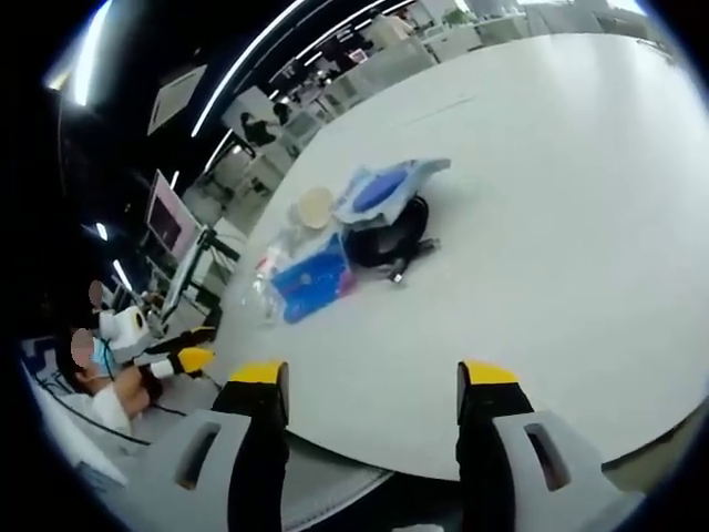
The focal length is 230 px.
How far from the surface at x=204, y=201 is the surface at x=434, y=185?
They're about 5775 millimetres apart.
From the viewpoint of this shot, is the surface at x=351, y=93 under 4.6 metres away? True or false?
true
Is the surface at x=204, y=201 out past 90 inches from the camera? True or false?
true
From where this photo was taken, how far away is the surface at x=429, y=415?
144 millimetres, roughly.
